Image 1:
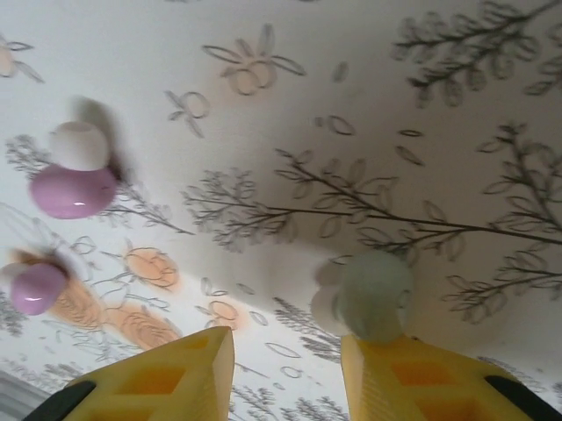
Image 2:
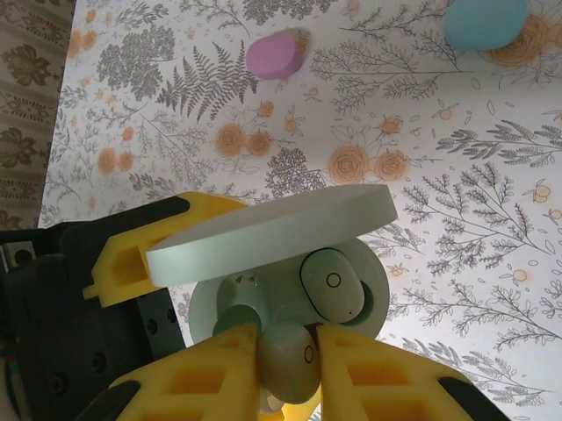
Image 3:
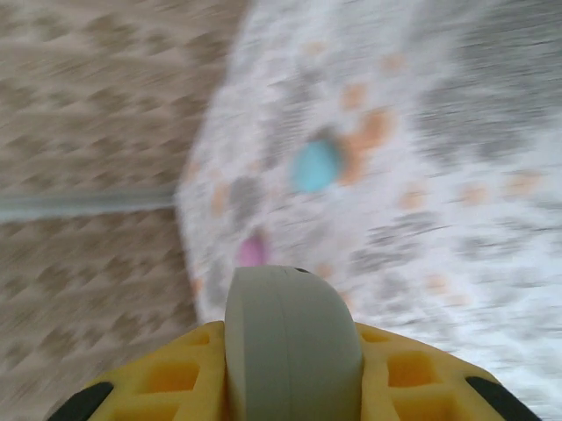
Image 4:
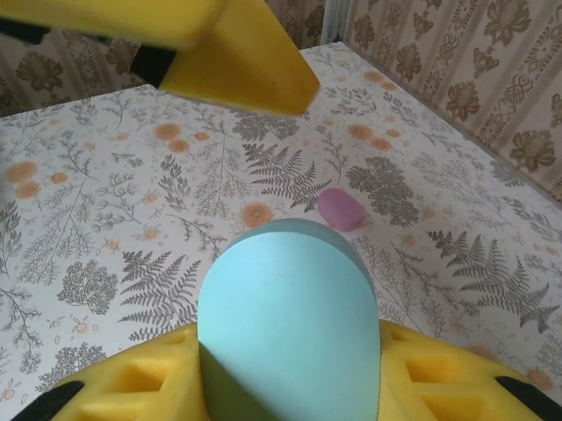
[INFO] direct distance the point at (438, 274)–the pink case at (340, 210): 13.7cm
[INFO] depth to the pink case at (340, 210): 41.9cm
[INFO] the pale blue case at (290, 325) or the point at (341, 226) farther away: the point at (341, 226)
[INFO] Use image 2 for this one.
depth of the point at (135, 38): 48.7cm
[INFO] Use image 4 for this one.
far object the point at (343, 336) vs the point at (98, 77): the point at (98, 77)
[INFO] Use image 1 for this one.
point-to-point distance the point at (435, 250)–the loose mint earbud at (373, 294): 1.6cm
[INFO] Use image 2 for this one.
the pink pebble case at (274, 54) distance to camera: 35.6cm
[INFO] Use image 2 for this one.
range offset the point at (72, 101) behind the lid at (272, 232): 48.1cm
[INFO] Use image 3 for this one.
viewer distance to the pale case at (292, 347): 6.9cm
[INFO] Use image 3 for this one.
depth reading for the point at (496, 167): 19.9cm
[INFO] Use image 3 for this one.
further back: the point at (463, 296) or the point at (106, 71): the point at (106, 71)
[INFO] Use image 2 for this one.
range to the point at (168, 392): 6.2cm
